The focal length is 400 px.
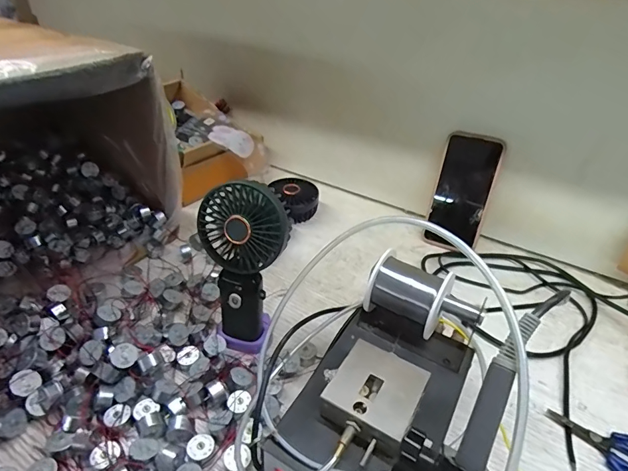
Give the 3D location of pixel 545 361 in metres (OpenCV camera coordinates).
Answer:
(0.254, 0.139, 0.444)

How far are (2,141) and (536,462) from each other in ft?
2.451

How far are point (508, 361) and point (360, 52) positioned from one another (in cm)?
53.7

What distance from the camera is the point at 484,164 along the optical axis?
0.563 m

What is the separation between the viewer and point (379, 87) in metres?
0.640

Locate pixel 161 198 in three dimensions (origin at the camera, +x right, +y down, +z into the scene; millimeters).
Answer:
(-213, -52, 565)

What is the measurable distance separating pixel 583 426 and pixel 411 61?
50.2 cm

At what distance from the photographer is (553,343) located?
0.471 metres

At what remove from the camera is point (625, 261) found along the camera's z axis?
1.702 ft

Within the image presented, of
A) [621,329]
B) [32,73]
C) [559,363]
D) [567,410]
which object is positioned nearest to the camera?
[32,73]

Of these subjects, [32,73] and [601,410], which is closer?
[32,73]

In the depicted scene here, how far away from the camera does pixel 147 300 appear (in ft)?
1.555

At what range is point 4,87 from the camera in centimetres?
33.2

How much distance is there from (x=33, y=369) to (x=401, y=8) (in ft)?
1.998

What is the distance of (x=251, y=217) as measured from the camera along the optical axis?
0.420 m

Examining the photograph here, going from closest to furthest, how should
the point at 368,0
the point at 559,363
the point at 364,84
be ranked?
the point at 559,363
the point at 368,0
the point at 364,84

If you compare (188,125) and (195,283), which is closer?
(195,283)

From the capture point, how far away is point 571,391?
417 mm

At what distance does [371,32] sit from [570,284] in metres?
0.448

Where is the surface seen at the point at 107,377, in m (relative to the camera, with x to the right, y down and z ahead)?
(-0.189, 0.130, 0.371)

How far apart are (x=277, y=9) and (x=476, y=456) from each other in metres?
0.708

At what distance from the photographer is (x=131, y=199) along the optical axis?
1.887 feet
